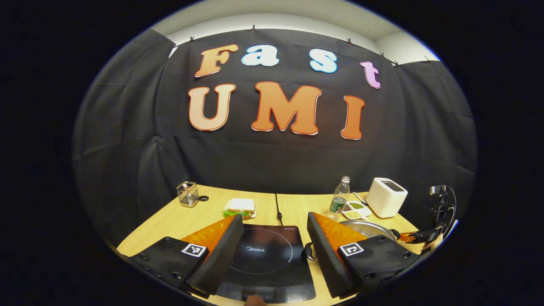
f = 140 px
Distance of the black cooktop located at [265, 255] from the lens? (in centimetres) A rough figure will do. Spell it out.
twenty-seven centimetres
I'm wondering how far pixel [306, 211] is from the black cooktop located at [265, 255]. (in centimetres) A rough figure will do. Spell it out.
thirty-six centimetres
Does pixel [253, 140] or pixel [311, 255] sit farther from the camera?
pixel [253, 140]
Find the depth of pixel [318, 84]. (in centimetres) A rough figure will do. Spell it out.
seventy-two centimetres
